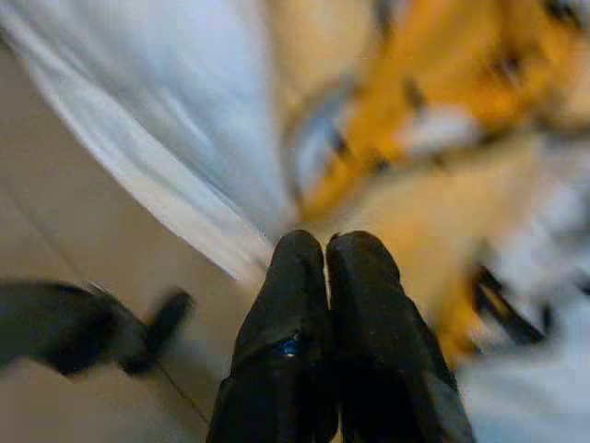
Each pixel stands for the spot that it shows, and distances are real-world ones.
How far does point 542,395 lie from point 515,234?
55 mm

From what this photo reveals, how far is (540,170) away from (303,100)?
105mm

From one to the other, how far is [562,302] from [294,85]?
14.5 cm

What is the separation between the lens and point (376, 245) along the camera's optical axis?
0.091 meters

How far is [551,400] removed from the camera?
0.125 meters

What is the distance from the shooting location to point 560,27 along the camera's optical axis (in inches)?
5.57

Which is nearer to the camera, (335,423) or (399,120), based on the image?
(335,423)

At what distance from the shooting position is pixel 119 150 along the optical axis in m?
0.309

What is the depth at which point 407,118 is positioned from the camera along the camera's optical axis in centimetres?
15.2

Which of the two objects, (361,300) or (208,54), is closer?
(361,300)

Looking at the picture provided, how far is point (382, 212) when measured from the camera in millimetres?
151

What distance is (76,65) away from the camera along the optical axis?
31.8cm

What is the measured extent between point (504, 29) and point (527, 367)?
5.06 inches

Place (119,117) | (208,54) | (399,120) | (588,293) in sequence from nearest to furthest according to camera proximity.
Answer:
(588,293)
(399,120)
(208,54)
(119,117)

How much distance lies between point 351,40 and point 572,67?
0.281 feet

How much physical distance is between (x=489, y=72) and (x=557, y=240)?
70 mm

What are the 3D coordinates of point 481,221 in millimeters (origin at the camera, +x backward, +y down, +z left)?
(-139, 1, -70)

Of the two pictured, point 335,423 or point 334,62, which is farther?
point 334,62

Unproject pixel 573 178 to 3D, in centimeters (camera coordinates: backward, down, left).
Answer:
(-13.1, -1.4, -9.8)

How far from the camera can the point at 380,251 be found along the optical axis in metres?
0.088

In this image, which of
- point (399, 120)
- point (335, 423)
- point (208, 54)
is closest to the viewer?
point (335, 423)

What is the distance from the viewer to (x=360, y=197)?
0.511 ft

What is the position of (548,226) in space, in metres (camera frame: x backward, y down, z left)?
(-0.131, 0.003, -0.090)
